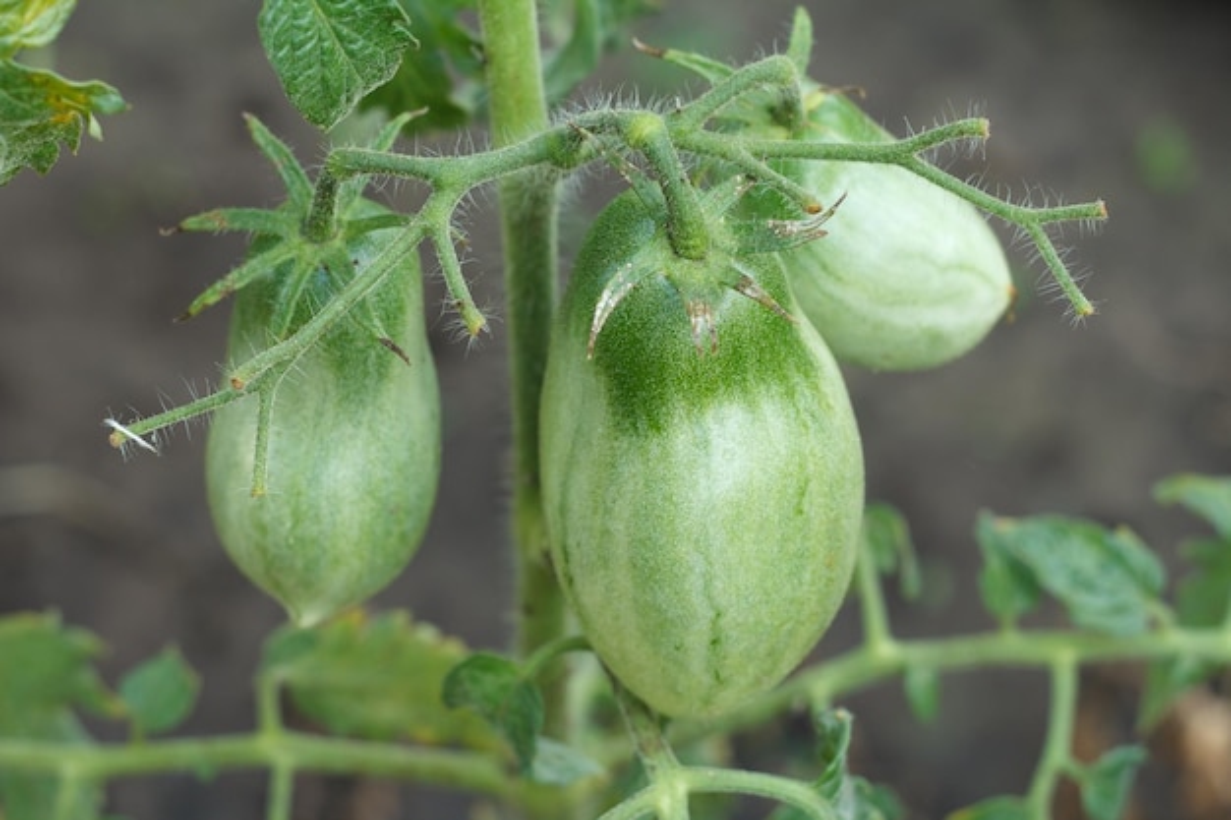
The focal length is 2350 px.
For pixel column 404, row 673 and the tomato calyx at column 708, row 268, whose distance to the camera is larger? Pixel column 404, row 673.
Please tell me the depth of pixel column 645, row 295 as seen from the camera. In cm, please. 30.5 centimetres.
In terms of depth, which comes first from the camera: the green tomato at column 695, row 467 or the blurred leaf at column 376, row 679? The green tomato.
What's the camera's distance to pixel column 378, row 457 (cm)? 32.9 centimetres.
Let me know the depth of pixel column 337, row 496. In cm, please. 32.9 centimetres.
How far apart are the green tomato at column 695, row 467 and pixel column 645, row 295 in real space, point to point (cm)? 2.3 centimetres.
